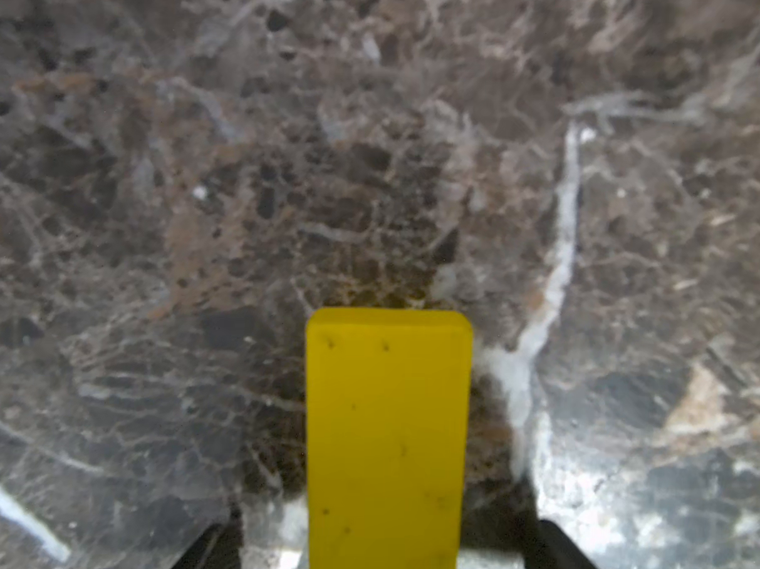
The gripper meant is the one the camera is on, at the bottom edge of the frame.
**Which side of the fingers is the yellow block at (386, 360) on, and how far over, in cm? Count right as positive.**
+0.2

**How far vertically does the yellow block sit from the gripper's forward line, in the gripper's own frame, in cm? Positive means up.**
+4.6

